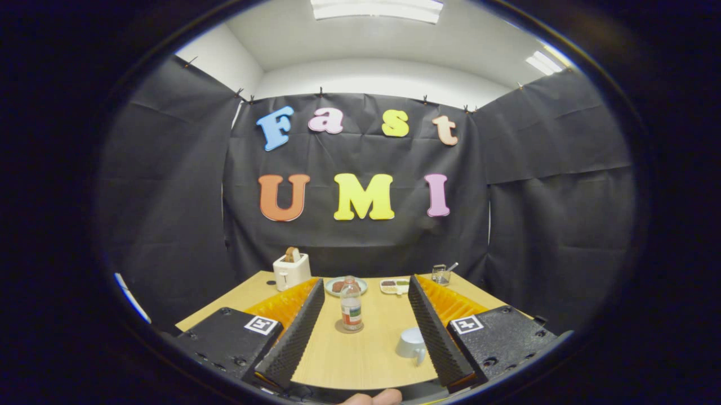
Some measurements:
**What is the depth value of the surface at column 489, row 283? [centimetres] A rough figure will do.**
100

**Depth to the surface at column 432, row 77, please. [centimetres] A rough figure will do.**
121

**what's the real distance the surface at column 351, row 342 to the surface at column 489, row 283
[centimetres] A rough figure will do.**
113

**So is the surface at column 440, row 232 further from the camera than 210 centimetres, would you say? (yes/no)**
no

